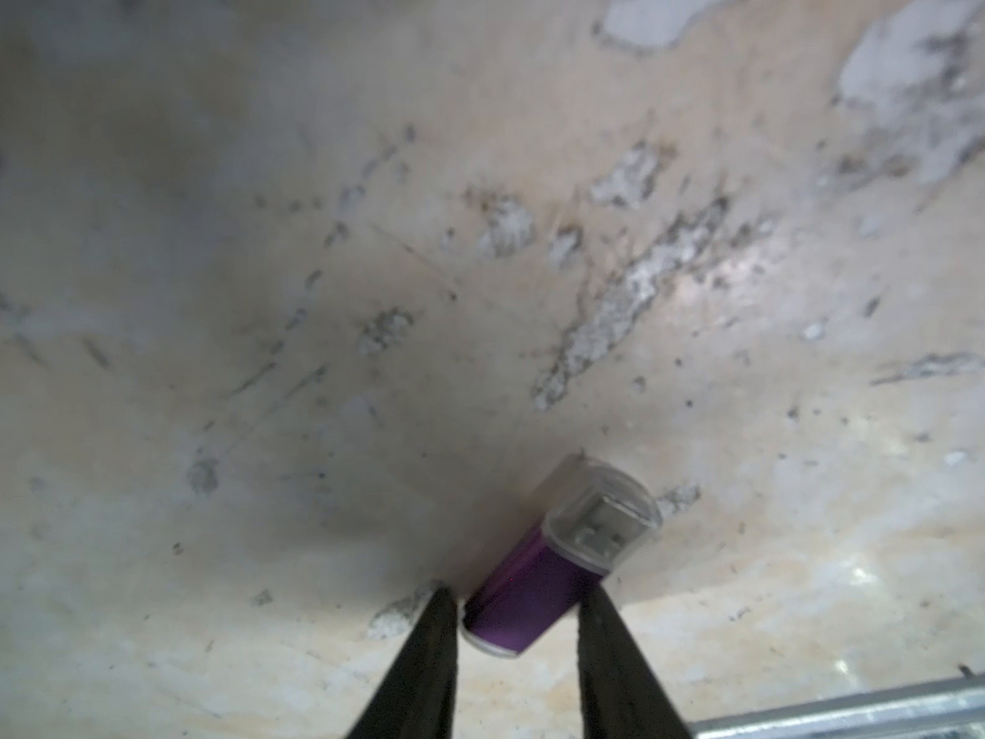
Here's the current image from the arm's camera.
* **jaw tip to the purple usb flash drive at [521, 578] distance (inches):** 0.7
